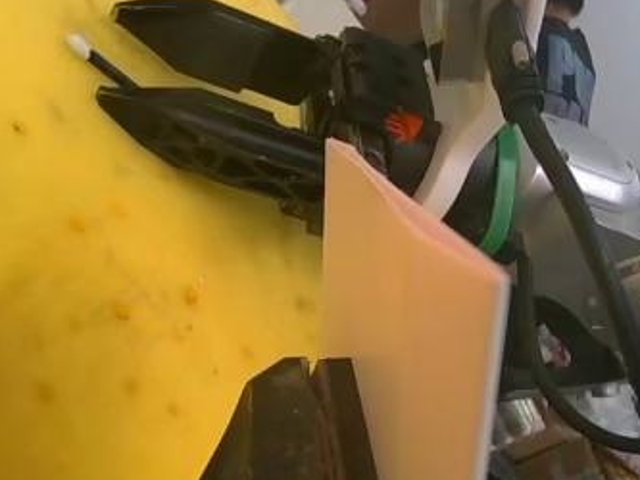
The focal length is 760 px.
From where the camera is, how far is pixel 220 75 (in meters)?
0.276

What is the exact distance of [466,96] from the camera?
0.759 feet

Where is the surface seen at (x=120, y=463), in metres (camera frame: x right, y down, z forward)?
(-0.043, 0.049, 0.158)

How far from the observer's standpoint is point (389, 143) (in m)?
0.241

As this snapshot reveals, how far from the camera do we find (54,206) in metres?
0.190

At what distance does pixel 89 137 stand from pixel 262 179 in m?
0.056

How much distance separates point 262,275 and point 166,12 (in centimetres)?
9.4

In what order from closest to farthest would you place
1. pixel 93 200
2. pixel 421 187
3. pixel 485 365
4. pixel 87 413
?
pixel 485 365
pixel 87 413
pixel 93 200
pixel 421 187

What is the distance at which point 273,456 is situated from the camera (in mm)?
68

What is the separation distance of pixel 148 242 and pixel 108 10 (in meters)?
0.099

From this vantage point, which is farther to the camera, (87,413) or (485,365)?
(87,413)

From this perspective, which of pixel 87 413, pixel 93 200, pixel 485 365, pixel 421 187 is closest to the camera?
pixel 485 365

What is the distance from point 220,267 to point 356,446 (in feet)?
0.552

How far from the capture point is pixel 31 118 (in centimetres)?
20.1

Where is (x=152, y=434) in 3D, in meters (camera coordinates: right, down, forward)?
(-0.039, 0.046, 0.172)

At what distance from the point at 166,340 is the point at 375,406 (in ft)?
0.446

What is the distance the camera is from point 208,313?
0.708 ft

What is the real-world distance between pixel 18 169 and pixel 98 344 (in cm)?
4.9

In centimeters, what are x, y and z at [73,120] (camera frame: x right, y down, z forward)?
(-7.0, -3.4, 21.6)

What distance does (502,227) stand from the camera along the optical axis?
255 millimetres

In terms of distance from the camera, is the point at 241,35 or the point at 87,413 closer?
the point at 87,413

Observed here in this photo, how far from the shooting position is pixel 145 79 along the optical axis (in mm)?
257
